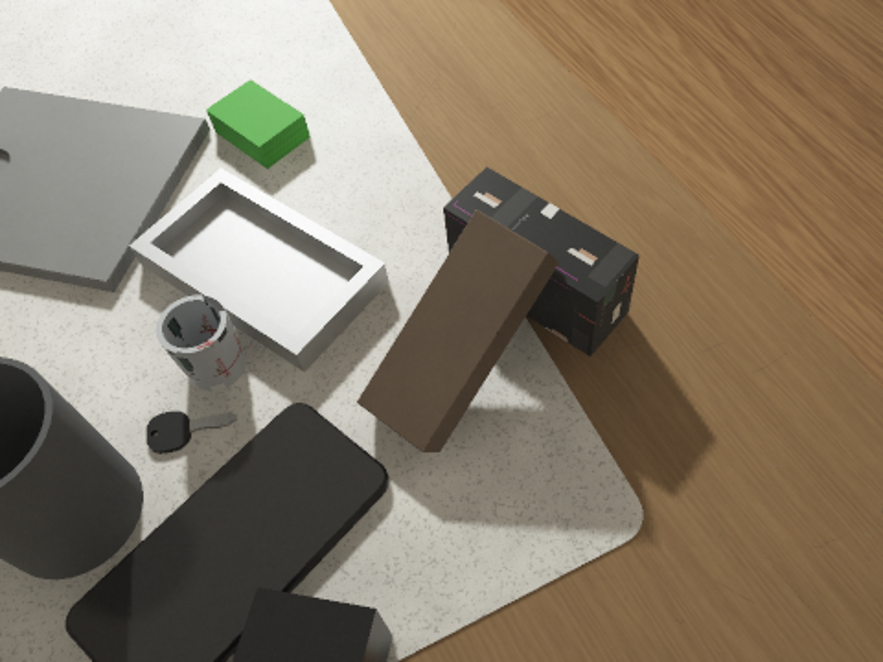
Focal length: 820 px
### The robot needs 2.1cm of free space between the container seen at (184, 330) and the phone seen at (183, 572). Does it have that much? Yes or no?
yes

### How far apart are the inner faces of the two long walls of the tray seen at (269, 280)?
5.8cm

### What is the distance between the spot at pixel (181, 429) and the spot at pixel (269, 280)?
10.0cm

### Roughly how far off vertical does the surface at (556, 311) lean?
0°

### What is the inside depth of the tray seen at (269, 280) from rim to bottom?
1.1cm

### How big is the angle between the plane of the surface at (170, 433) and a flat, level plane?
0°

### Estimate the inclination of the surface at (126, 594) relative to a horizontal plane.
0°

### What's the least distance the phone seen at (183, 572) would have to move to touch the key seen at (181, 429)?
1.8cm

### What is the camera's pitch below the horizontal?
57°

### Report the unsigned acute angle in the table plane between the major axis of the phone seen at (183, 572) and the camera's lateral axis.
48°

